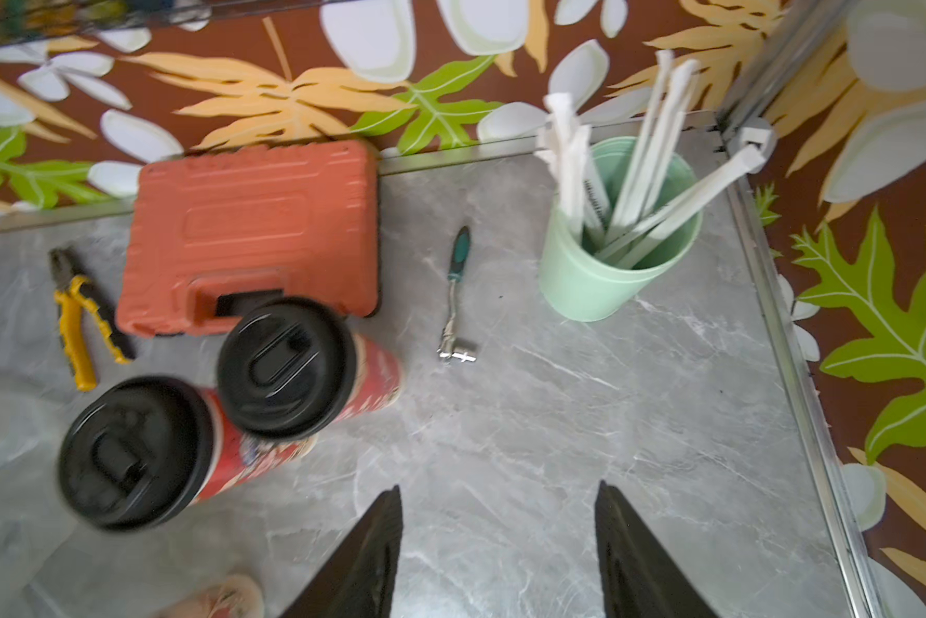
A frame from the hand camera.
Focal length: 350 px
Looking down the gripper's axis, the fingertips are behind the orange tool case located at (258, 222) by thirty-one centimetres.
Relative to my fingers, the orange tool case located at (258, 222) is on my left.
